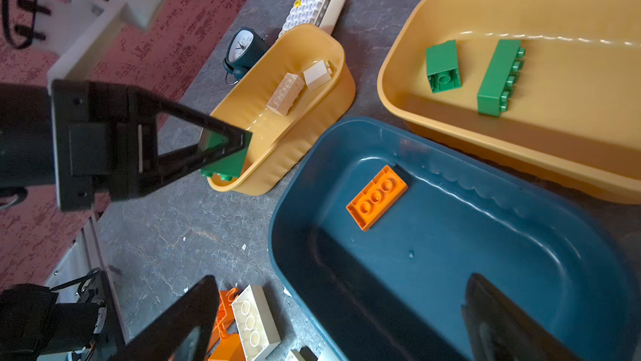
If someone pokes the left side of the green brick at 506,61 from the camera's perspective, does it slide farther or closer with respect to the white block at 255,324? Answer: farther
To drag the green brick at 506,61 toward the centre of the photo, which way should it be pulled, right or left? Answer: left
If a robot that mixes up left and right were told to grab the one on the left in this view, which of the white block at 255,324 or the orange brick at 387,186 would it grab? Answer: the orange brick
